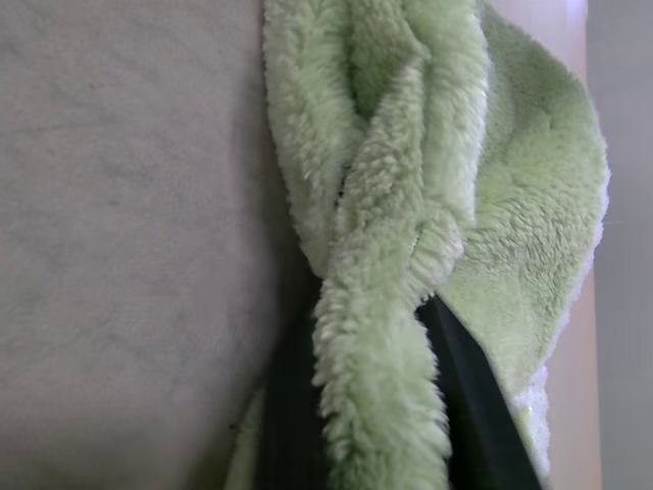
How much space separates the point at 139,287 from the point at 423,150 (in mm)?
49

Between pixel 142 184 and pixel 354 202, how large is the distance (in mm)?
34

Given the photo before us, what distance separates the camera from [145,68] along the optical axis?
64 millimetres

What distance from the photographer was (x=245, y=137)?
0.077 m

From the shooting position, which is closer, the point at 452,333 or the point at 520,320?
the point at 452,333

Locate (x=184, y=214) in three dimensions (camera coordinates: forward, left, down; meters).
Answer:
(0.068, 0.023, -0.005)

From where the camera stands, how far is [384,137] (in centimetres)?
6.1

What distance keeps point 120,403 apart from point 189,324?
15 mm

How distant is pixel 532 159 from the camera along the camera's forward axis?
100mm

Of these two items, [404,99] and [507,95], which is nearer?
[404,99]

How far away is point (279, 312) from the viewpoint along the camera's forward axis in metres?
0.080

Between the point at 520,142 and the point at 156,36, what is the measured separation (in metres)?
0.087

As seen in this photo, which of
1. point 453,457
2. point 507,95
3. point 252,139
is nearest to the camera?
point 453,457

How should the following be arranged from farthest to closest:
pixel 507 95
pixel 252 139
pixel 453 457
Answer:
pixel 507 95
pixel 252 139
pixel 453 457

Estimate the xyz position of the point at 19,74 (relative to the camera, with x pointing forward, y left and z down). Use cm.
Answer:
(5.5, 4.1, -2.3)

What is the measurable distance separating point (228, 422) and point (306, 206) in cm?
4.1

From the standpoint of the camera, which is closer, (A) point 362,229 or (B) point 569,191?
(A) point 362,229

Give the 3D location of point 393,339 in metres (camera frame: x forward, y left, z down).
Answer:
(0.057, -0.010, 0.014)

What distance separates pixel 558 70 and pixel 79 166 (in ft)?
0.412

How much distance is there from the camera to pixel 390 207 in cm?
5.9

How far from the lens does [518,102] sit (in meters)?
0.107

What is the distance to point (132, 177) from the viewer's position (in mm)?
63

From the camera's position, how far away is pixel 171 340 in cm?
6.6
